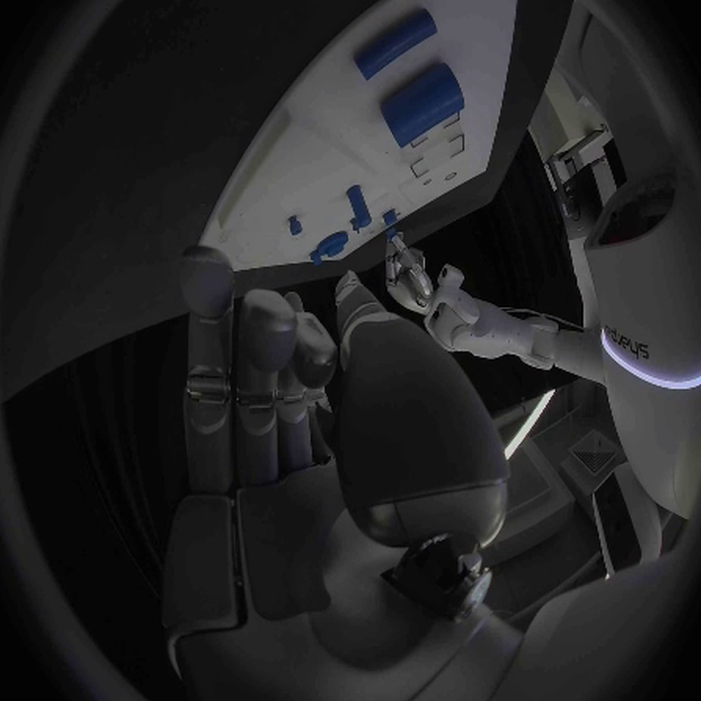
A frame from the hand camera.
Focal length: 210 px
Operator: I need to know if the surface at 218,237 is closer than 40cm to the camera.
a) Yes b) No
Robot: a)
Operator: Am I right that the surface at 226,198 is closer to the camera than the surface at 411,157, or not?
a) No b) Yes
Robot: b)
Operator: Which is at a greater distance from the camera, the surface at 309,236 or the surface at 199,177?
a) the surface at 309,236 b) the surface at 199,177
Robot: a)
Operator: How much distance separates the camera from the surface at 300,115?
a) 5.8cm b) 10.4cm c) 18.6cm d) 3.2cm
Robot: b)
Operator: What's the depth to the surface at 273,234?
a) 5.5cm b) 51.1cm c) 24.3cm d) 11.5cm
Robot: c)
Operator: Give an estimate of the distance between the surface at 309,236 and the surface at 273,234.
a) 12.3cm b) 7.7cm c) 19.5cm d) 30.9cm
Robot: b)
